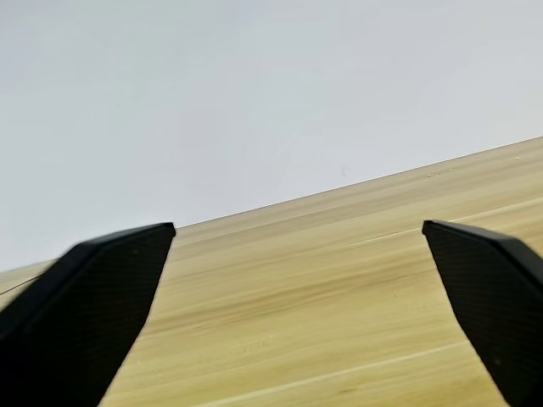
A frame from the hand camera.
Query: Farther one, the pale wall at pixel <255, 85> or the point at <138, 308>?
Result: The pale wall at pixel <255, 85>
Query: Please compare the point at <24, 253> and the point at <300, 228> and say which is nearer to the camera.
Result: The point at <300, 228>
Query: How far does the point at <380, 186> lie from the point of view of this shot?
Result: 21.8 inches
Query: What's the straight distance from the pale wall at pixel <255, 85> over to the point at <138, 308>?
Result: 19.6 inches
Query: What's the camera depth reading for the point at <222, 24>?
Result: 18.0 inches
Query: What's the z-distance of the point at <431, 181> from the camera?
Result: 20.5 inches
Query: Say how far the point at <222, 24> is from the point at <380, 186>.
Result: 17.0 inches
